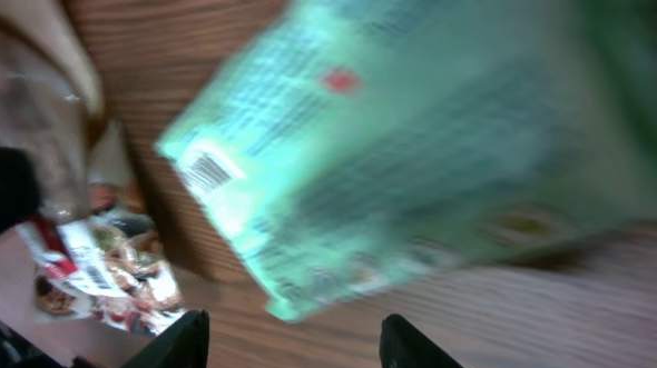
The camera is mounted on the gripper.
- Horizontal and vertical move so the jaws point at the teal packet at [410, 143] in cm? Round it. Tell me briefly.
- 2 centimeters right and 5 centimeters up, roughly.
